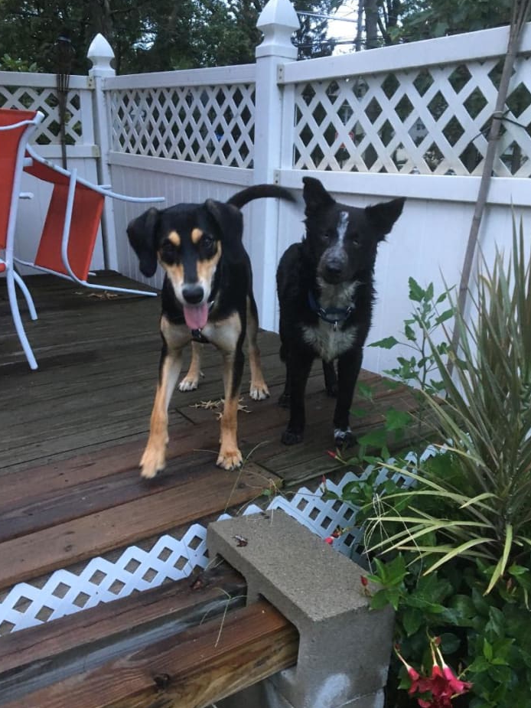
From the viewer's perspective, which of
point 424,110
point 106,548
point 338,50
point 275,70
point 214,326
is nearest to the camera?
point 106,548

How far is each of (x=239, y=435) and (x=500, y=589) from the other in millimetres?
1267

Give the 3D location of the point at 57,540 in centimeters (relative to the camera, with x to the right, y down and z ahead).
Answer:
(-63, 57, 177)

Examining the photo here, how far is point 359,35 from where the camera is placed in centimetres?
1440

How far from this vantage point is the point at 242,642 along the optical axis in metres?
1.43

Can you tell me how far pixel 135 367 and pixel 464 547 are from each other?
2.24 metres

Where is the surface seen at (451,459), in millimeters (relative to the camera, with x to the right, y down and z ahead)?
(610, 346, 1902)

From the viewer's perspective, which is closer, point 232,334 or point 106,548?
point 106,548

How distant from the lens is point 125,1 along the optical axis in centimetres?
1106

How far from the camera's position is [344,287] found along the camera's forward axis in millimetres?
2308

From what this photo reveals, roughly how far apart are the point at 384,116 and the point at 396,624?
8.54 ft

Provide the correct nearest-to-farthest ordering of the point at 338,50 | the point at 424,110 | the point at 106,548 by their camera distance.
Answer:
the point at 106,548
the point at 424,110
the point at 338,50

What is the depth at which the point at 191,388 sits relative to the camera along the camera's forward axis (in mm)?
3015

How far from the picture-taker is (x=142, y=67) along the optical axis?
1264 cm

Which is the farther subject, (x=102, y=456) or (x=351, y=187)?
(x=351, y=187)

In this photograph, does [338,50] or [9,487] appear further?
[338,50]

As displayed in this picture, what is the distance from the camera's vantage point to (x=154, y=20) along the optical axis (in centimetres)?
1171

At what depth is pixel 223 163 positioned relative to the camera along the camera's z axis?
4.35 metres

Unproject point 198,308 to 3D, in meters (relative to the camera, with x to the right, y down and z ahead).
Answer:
(-0.24, -0.16, 2.06)

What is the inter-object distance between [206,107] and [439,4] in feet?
6.21

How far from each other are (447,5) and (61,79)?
10.9 feet

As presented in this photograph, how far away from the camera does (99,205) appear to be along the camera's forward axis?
4478mm

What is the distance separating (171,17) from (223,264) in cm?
1119
